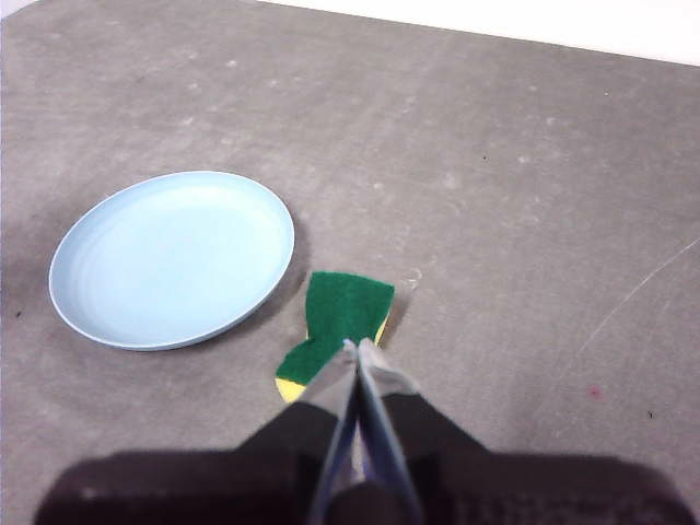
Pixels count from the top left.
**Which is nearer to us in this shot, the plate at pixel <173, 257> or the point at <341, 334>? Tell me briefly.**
The point at <341, 334> is in front.

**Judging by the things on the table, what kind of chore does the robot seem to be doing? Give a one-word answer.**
Cleaning

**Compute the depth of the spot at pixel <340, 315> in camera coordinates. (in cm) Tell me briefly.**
That's 35.7 centimeters.

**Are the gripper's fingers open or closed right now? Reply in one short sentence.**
The gripper's fingers look closed, with their tips together.

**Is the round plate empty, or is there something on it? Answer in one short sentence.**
The plate is empty.

